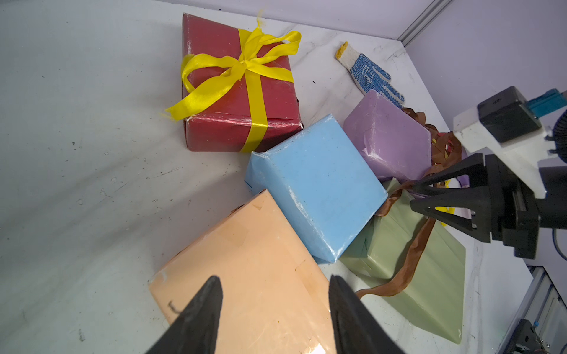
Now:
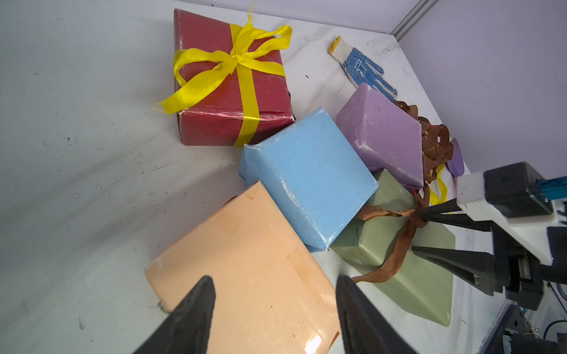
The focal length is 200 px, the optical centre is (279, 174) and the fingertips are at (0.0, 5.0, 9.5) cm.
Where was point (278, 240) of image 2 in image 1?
[285, 252]
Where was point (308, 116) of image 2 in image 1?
[317, 123]
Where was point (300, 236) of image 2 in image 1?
[308, 248]
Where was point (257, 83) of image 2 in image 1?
[265, 89]
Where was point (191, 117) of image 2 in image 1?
[198, 123]
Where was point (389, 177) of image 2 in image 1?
[398, 186]
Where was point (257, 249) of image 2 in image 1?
[264, 261]
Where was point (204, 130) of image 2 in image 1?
[211, 136]
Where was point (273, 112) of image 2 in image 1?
[281, 119]
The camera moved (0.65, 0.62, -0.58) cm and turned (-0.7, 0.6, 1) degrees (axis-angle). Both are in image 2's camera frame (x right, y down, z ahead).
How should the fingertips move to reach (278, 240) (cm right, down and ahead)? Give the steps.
Match in image 1: (285, 252)
Lens distortion: small
Corrected for the turn = (285, 252) rotated by (0.7, -0.6, -1) degrees = (284, 249)
Shift in y = 249 - 240 = 9 px, too small to triangulate
Estimated depth ≈ 20.6 cm
Right of the camera ≈ -0.1 cm
Down from the camera ≈ 6.4 cm
From the fingertips = (right, down, depth) - fingertips = (-0.1, 6.4, 20.6) - (0.0, 5.0, 9.5) = (-0.1, 1.4, 11.1) cm
Between the fingers? no
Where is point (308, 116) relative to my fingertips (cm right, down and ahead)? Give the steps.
Match in image 1: (317, 123)
Lens distortion: small
Corrected for the turn = (317, 123) rotated by (0.7, -0.6, -1) degrees = (314, 120)
Shift in x = 314 - 308 = 6 px, too small to triangulate
Estimated depth ≈ 26.1 cm
Right of the camera ≈ 3.9 cm
Down from the camera ≈ -7.1 cm
From the fingertips = (right, down, depth) - fingertips = (3.9, -7.1, 26.1) - (0.0, 5.0, 9.5) = (3.9, -12.1, 16.6) cm
Between the fingers? no
